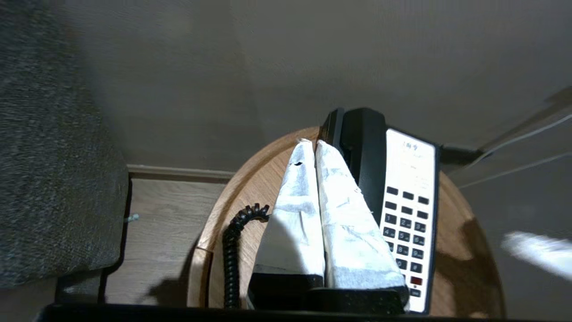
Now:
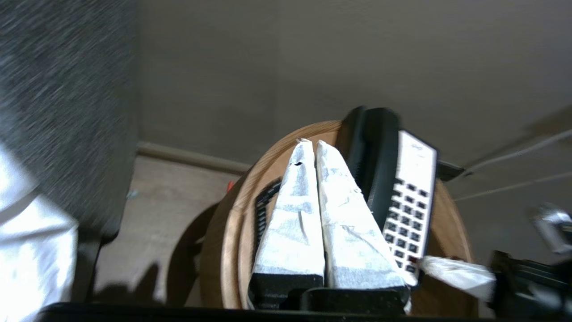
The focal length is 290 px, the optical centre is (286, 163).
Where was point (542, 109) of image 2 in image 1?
[565, 76]
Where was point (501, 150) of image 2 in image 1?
[521, 127]
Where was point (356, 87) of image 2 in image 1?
[339, 82]
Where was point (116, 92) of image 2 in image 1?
[68, 128]
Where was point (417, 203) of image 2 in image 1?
[416, 212]
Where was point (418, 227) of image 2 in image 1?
[420, 241]
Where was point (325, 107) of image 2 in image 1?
[311, 107]
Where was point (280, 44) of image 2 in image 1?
[240, 49]
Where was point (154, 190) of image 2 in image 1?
[155, 211]
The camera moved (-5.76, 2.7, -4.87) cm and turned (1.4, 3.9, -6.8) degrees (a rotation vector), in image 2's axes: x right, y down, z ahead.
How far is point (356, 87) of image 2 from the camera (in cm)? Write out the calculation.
Same point in image 1: (339, 82)
Lens distortion: small
Corrected for the turn = (339, 82) rotated by (-1.4, -3.9, 6.8) degrees = (327, 96)
Shift in x = 327 - 356 = -29 px
Pixels from centre = 327 - 286 = 41 px
Depth = (focal length * move right - pixels from centre * move ahead) / shift = (290 * (-5.76) - 41 * (-4.87)) / (-29) = (-1670.4 - (-199.67)) / (-29) = -1470.73 / (-29) = 50.7 cm
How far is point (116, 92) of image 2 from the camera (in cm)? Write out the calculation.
Same point in image 1: (68, 128)
Lens distortion: small
Corrected for the turn = (68, 128) rotated by (-1.4, -3.9, 6.8) degrees = (42, 105)
Shift in x = 42 - 116 = -74 px
Pixels from centre = 42 - 286 = -244 px
Depth = (focal length * move right - pixels from centre * move ahead) / shift = (290 * (-5.76) - (-244) * (-4.87)) / (-74) = (-1670.4 - 1188.28) / (-74) = -2858.68 / (-74) = 38.6 cm
